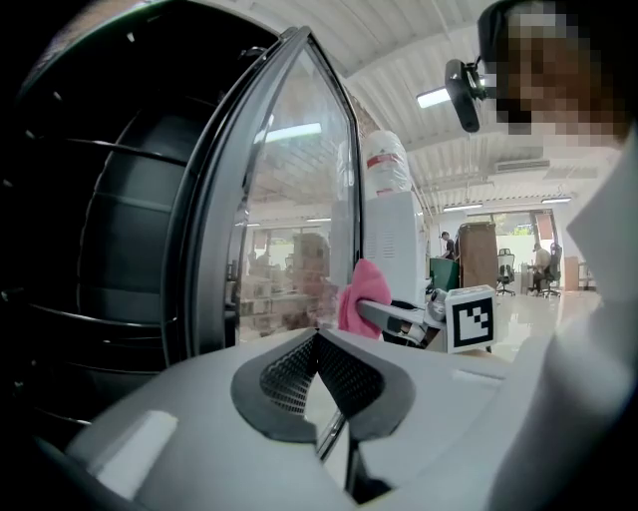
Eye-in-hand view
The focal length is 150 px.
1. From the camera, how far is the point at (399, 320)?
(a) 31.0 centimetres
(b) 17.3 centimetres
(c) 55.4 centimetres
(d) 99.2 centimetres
b
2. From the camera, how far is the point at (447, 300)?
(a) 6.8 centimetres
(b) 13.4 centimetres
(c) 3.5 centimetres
b
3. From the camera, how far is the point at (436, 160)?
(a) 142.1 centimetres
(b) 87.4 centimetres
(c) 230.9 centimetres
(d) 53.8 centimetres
c
